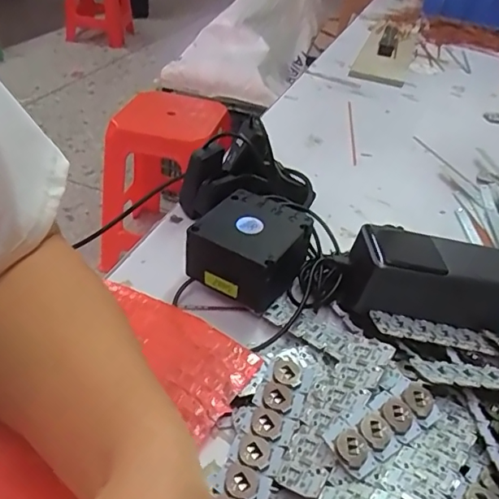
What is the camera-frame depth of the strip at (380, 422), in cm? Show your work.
Edges: (338, 460), (427, 389)
Real size across the line of sight ≈ 6.3 cm
Size in the image = √((427 - 338)² + (460 - 389)²) = 114 px
Focal length ≈ 510 px
Distance from the camera = focal length × real size / size in the image = 510 × 6.3 / 114 = 28.2 cm
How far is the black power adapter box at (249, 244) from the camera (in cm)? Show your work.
Edges: (195, 220), (298, 274)
Real size across the line of sight ≈ 8.9 cm
Size in the image = √((298 - 195)² + (274 - 220)²) = 116 px
Distance from the camera = focal length × real size / size in the image = 510 × 8.9 / 116 = 39.1 cm
